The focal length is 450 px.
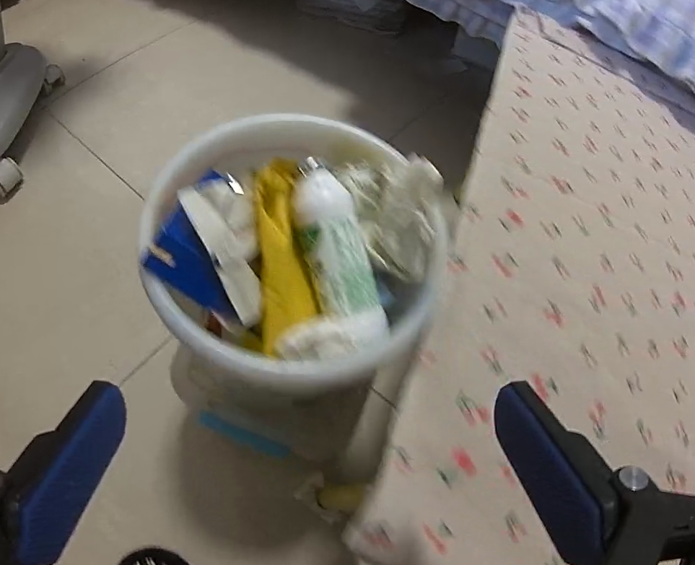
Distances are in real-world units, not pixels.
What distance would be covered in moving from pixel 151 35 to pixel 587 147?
0.937 meters

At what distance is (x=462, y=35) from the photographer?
2.805 feet

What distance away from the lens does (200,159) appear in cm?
27.2

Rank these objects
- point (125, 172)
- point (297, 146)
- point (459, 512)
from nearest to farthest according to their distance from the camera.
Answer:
point (459, 512), point (297, 146), point (125, 172)

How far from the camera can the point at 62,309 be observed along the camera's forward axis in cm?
50.9

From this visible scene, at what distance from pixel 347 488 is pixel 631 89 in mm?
529

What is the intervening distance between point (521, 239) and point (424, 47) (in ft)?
2.698

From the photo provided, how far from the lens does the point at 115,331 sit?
508 mm

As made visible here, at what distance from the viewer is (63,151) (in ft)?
2.094

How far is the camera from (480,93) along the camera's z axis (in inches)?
33.36

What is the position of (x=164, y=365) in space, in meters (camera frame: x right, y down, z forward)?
(-0.218, 0.102, 0.499)

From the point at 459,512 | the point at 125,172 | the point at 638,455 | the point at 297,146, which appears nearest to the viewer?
the point at 459,512

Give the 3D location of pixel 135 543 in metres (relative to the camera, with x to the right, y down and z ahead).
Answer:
(-0.227, 0.295, 0.391)

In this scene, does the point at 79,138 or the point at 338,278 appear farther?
the point at 79,138

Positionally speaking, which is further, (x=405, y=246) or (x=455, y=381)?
(x=405, y=246)

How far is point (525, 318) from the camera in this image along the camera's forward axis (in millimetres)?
236

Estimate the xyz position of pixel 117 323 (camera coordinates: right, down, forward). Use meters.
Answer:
(-0.293, 0.055, 0.514)

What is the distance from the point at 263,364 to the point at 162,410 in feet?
1.091

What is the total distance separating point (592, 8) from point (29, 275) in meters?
0.822

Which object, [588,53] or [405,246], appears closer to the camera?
[405,246]

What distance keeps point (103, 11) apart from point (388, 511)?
1.270m

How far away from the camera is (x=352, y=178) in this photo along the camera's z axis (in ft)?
0.914

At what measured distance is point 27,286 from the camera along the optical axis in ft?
1.685
